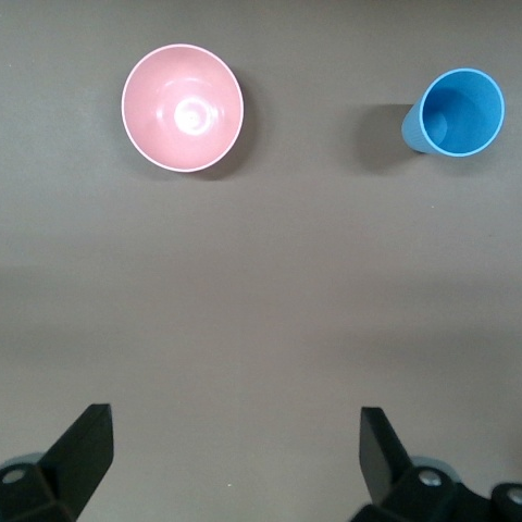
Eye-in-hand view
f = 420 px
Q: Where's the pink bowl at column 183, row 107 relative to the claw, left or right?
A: Left.
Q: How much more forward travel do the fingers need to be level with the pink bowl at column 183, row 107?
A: 373 millimetres.
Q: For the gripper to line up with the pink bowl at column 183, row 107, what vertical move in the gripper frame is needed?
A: Up 207 millimetres.
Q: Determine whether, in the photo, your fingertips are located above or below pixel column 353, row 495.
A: Above.
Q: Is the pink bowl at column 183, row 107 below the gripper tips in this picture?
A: No.
